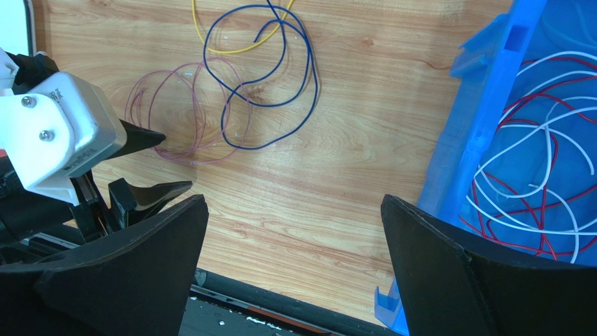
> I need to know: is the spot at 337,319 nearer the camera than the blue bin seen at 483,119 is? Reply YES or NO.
NO
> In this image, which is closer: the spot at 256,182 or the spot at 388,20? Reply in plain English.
Going with the spot at 388,20.
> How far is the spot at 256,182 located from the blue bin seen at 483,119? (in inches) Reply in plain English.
That's roughly 8.3 inches.
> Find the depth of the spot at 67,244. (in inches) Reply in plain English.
Its depth is about 15.7 inches.
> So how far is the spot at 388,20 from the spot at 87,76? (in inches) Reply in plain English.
I'd say 12.8 inches.
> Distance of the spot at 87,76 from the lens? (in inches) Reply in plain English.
13.2 inches or so.
